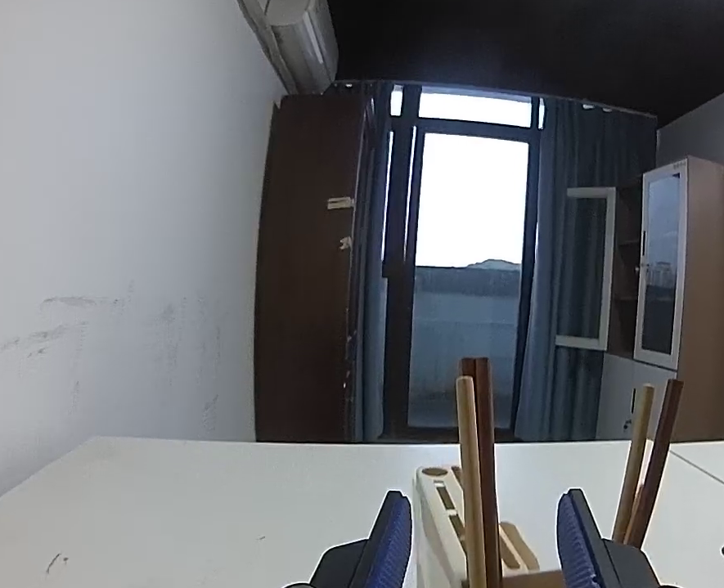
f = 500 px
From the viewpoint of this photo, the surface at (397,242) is 125 in away.
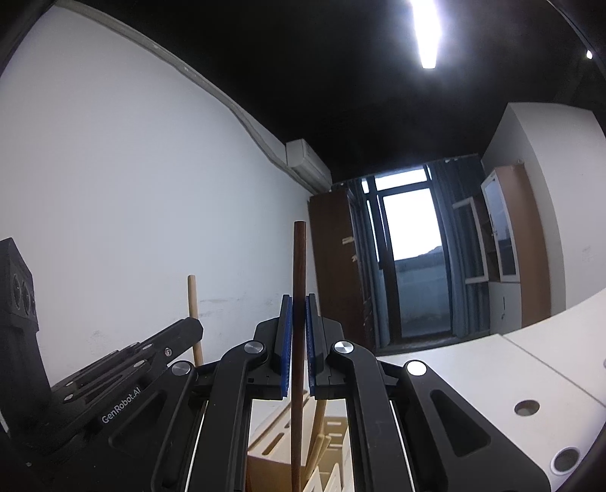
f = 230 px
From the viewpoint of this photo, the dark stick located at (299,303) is 4 in away.
